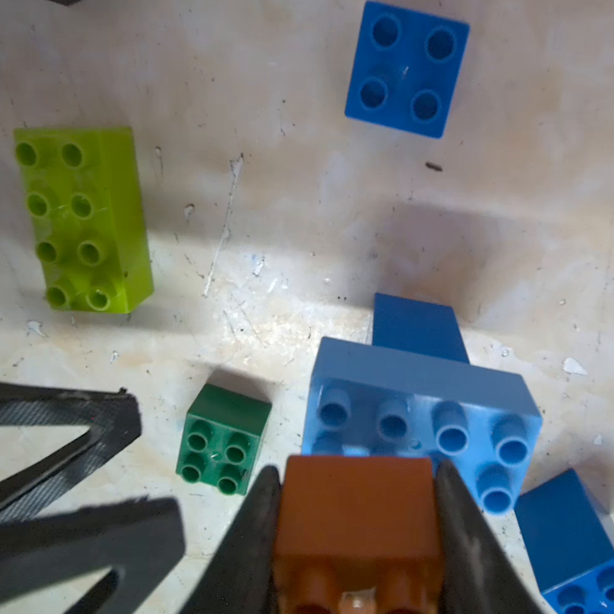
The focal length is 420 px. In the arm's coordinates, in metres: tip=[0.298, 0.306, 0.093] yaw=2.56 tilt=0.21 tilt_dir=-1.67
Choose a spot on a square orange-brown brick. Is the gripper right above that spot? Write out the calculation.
Square orange-brown brick: at (360, 528)
Going straight down, the gripper lands at: (355, 487)
Error right in the picture ~ 0.003 m
Error up in the picture ~ 0.006 m (measured in the arm's xy plane; from this camera angle, the point appears below the landing spot)
Picture right, in the arm's axes = (cos(yaw), sin(yaw)) = (cos(2.56), sin(2.56)) = (-0.836, 0.549)
Picture up, in the arm's axes = (-sin(yaw), cos(yaw)) = (-0.549, -0.836)
Move = error right * picture right + error up * picture up = 0.003 * (-0.836, 0.549) + 0.006 * (-0.549, -0.836) = (-0.006, -0.003) m
Target = tip + move = (0.298, 0.306) + (-0.006, -0.003) = (0.292, 0.303) m
Distance to move = sqrt((-0.006)**2 + (-0.003)**2) = 0.007 m
Lined up (within 0.02 m)? 0.007 < 0.02, so yes
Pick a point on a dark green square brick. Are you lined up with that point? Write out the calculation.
Dark green square brick: at (228, 417)
Going straight down, the gripper lands at: (355, 487)
Error right in the picture ~ -0.059 m
Error up in the picture ~ -0.035 m (measured in the arm's xy plane; from this camera angle, the point appears above the landing spot)
Picture right, in the arm's axes = (cos(yaw), sin(yaw)) = (cos(2.56), sin(2.56)) = (-0.836, 0.549)
Picture up, in the arm's axes = (-sin(yaw), cos(yaw)) = (-0.549, -0.836)
Move = error right * picture right + error up * picture up = -0.059 * (-0.836, 0.549) + (-0.035) * (-0.549, -0.836) = (0.069, -0.003) m
Target = tip + move = (0.298, 0.306) + (0.069, -0.003) = (0.367, 0.303) m
Distance to move = sqrt(0.069**2 + (-0.003)**2) = 0.069 m
Lined up (within 0.02 m)? 0.069 >= 0.02, so no
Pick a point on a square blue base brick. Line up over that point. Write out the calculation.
Square blue base brick: at (410, 54)
Going straight down, the gripper lands at: (355, 487)
Error right in the picture ~ 0.011 m
Error up in the picture ~ 0.093 m
Picture right, in the arm's axes = (cos(yaw), sin(yaw)) = (cos(2.56), sin(2.56)) = (-0.836, 0.549)
Picture up, in the arm's axes = (-sin(yaw), cos(yaw)) = (-0.549, -0.836)
Move = error right * picture right + error up * picture up = 0.011 * (-0.836, 0.549) + 0.093 * (-0.549, -0.836) = (-0.060, -0.072) m
Target = tip + move = (0.298, 0.306) + (-0.060, -0.072) = (0.238, 0.234) m
Distance to move = sqrt((-0.060)**2 + (-0.072)**2) = 0.094 m
Lined up before the move (within 0.02 m)? 0.094 >= 0.02, so no
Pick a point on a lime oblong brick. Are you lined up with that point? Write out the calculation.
Lime oblong brick: at (79, 175)
Going straight down, the gripper lands at: (355, 487)
Error right in the picture ~ -0.101 m
Error up in the picture ~ 0.058 m
Picture right, in the arm's axes = (cos(yaw), sin(yaw)) = (cos(2.56), sin(2.56)) = (-0.836, 0.549)
Picture up, in the arm's axes = (-sin(yaw), cos(yaw)) = (-0.549, -0.836)
Move = error right * picture right + error up * picture up = -0.101 * (-0.836, 0.549) + 0.058 * (-0.549, -0.836) = (0.053, -0.104) m
Target = tip + move = (0.298, 0.306) + (0.053, -0.104) = (0.351, 0.202) m
Distance to move = sqrt(0.053**2 + (-0.104)**2) = 0.117 m
Lined up (within 0.02 m)? 0.117 >= 0.02, so no
